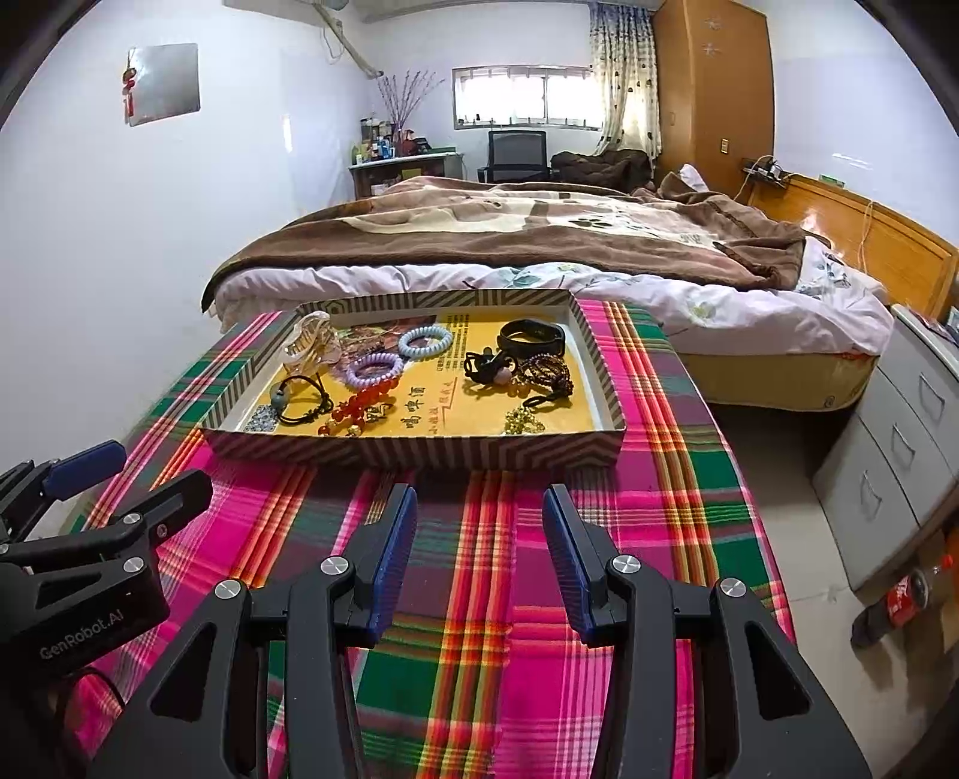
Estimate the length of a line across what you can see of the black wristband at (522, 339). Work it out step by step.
True size ≈ 6.6 cm
Edge pixels: (497, 342), (564, 335)
Apparent size = √((564 − 497)² + (342 − 335)²) = 67 px
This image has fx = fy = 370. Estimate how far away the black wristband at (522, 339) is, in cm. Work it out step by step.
Depth = focal length × true size / apparent size = 370 × 6.6 / 67 = 36.4 cm
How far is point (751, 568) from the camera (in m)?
0.16
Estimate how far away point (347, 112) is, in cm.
192.6
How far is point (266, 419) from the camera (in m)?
0.29
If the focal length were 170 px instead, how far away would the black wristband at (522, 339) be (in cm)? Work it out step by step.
Depth = focal length × true size / apparent size = 170 × 6.6 / 67 = 16.7 cm
